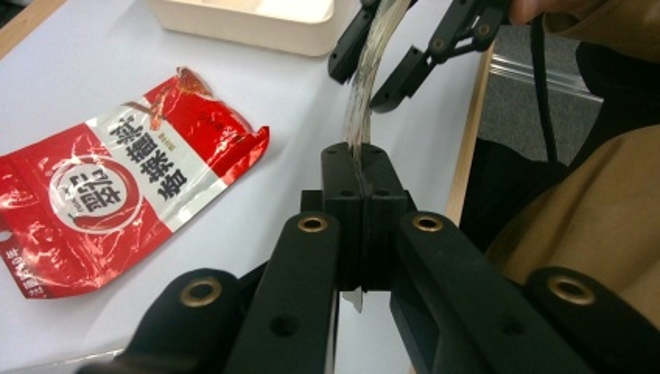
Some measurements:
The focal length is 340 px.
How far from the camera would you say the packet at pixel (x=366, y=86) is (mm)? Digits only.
108
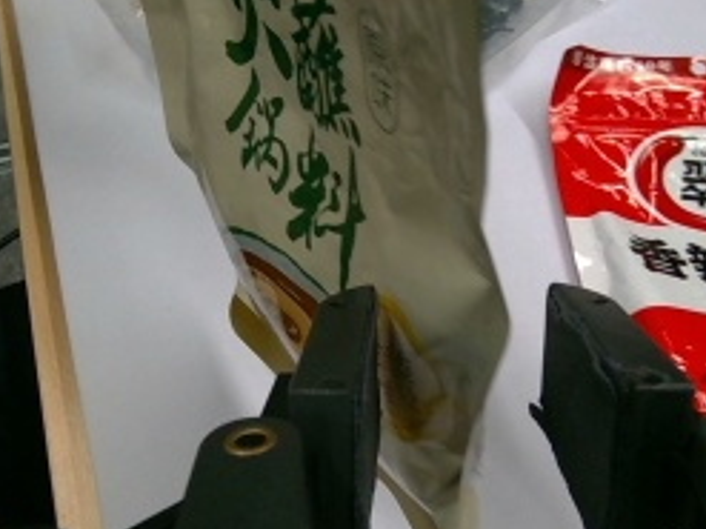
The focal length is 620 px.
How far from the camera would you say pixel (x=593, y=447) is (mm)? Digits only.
77
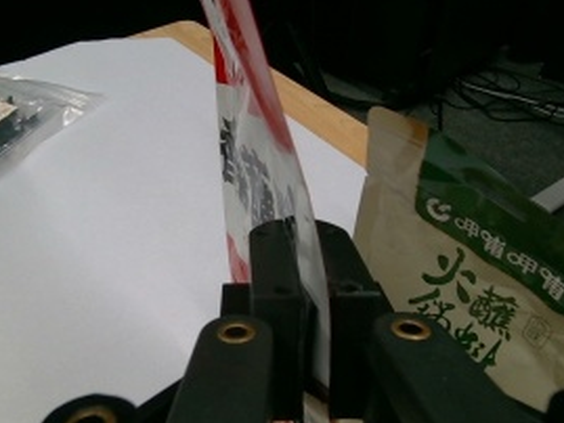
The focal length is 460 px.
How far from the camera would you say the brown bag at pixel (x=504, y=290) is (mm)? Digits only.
189
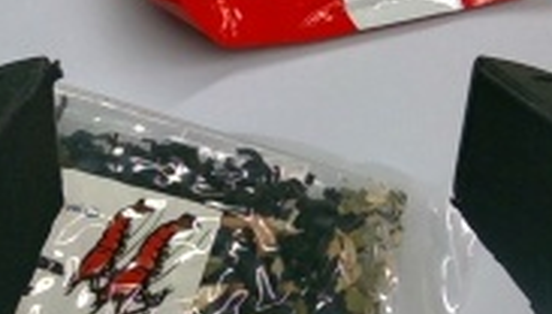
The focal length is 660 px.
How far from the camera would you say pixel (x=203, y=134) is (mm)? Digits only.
242
